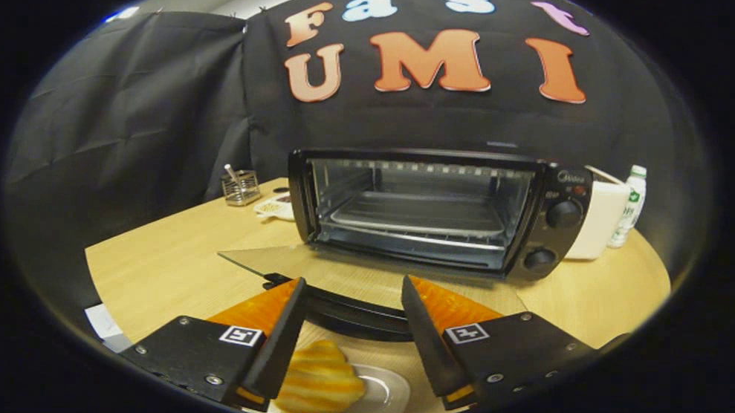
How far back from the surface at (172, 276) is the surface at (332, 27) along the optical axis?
44.2 centimetres

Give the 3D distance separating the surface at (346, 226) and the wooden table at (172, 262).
33.3 centimetres

